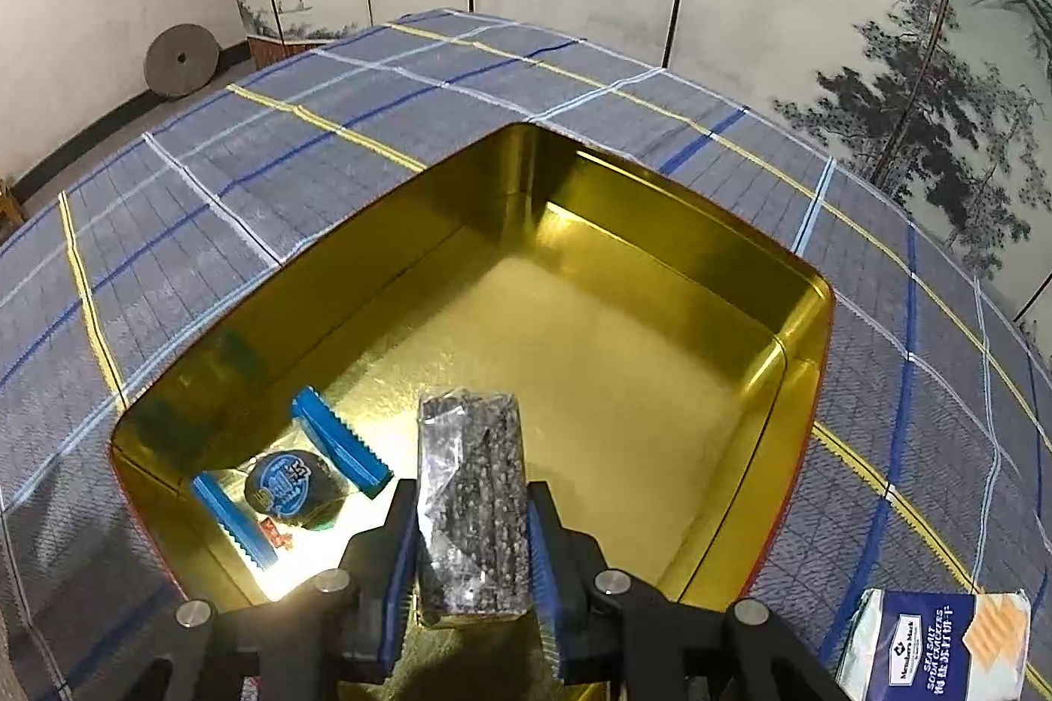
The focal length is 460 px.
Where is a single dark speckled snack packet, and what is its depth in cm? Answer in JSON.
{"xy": [472, 505], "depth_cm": 10.5}
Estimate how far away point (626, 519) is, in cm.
15.5
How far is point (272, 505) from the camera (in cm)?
13.9
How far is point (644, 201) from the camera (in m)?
0.200
